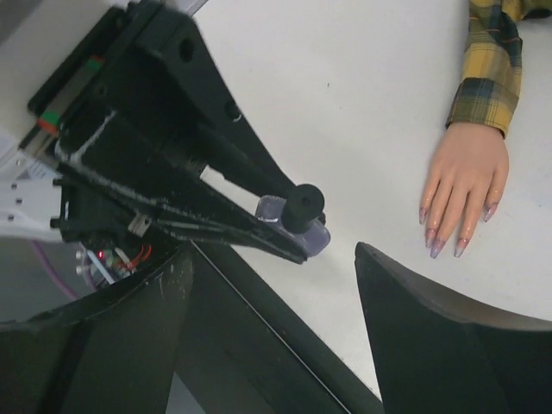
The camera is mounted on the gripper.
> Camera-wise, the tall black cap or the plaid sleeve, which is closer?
the tall black cap
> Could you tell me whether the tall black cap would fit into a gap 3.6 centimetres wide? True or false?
true
